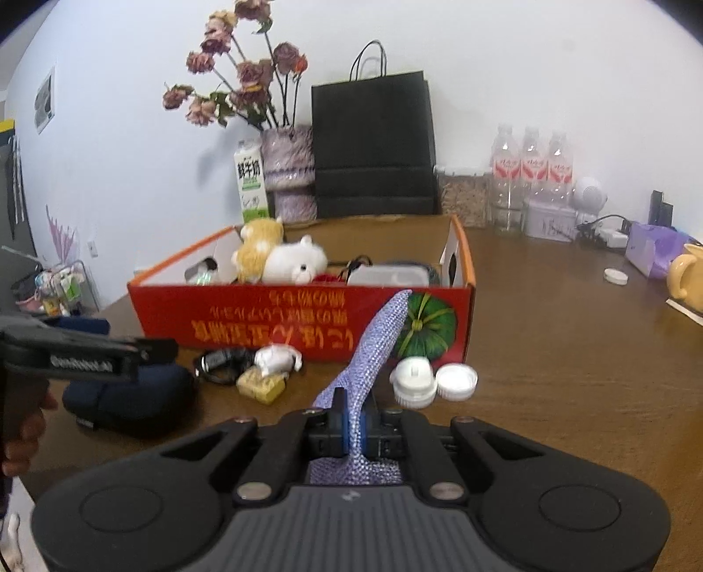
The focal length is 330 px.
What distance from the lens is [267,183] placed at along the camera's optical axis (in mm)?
707

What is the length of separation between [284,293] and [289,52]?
0.57 metres

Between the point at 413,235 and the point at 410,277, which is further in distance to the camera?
the point at 413,235

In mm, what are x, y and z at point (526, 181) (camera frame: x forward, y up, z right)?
(568, 283, 360)

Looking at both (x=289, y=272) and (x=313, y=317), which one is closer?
(x=313, y=317)

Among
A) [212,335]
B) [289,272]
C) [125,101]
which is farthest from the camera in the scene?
[125,101]

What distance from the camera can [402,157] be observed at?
0.59 metres

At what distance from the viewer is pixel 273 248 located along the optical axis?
0.40 m

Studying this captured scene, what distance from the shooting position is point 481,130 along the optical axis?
600mm

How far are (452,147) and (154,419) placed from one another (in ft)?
2.42

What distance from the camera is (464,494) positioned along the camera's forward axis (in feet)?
0.18

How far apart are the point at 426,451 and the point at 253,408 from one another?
0.594ft

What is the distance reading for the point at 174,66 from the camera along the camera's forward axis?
0.71 meters

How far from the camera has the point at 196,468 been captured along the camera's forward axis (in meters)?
0.06

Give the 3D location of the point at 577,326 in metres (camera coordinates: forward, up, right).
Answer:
(0.276, -0.009, 0.228)

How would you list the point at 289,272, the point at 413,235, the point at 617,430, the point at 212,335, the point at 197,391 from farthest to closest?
the point at 413,235 → the point at 289,272 → the point at 212,335 → the point at 197,391 → the point at 617,430

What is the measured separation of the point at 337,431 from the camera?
0.302 feet

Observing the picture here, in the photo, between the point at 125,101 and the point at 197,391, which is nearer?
the point at 197,391

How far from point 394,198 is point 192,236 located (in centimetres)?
74.5

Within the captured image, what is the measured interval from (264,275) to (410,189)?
376mm

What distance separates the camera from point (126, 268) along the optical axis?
122.8cm

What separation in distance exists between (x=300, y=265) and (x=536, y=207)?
0.46 meters

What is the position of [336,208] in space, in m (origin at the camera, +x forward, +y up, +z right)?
(0.687, 0.239, -0.035)
